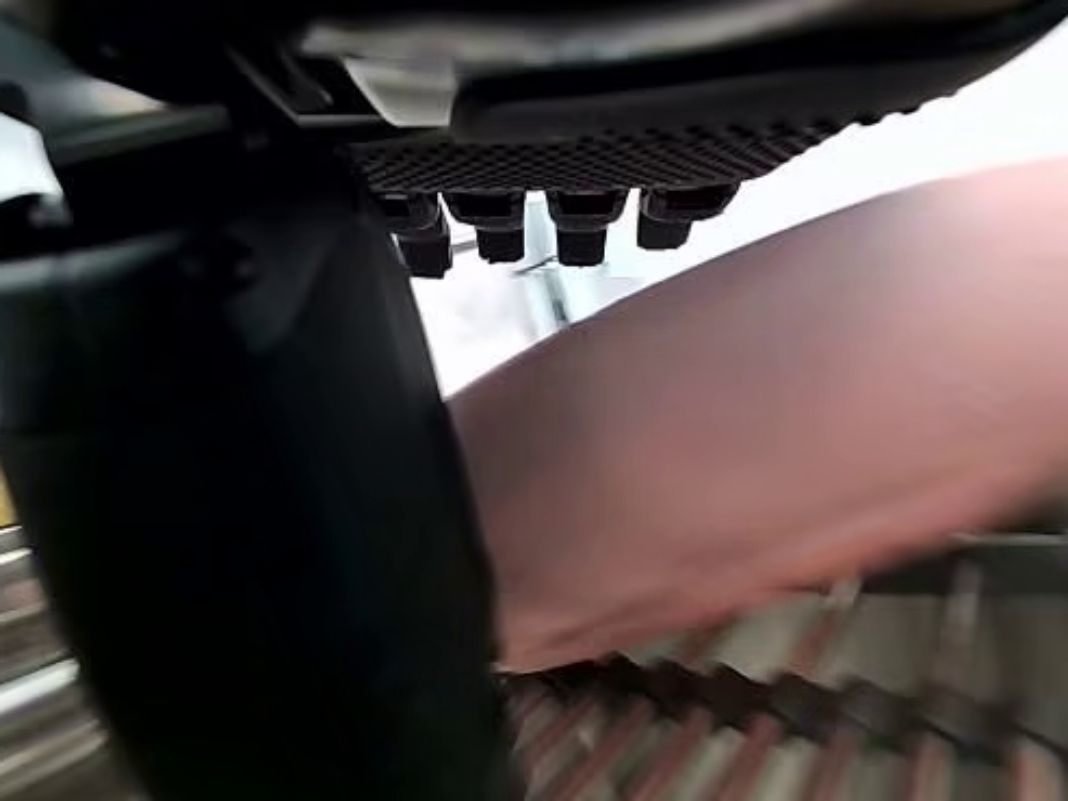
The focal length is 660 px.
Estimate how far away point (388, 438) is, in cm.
6.2
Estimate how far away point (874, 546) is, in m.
0.085
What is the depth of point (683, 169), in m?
0.074
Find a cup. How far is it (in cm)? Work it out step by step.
Pixel: (806, 397)
Edges: (774, 237), (883, 561)
Size in the image = sqrt((883 - 774)^2 + (561 - 237)^2) = 342 px
Actual size: about 4.4 cm
Distance from the camera = focal length * actual size / size in the image = 660 * 4.4 / 342 = 8.5 cm
